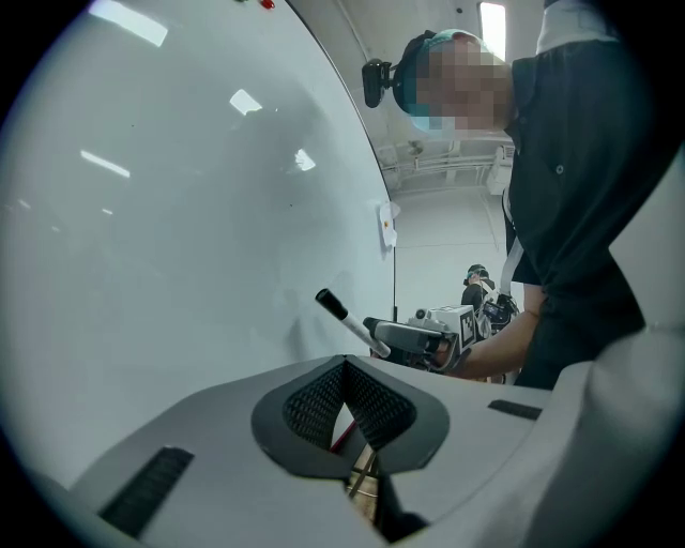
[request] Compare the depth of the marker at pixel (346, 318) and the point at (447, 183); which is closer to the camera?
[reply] The marker at pixel (346, 318).
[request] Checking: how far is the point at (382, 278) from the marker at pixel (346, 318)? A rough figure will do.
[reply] 42 centimetres.
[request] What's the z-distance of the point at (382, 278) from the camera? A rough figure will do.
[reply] 56 centimetres.
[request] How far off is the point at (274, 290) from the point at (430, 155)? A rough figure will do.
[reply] 268 centimetres.
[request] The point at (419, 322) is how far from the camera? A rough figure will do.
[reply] 25 centimetres.
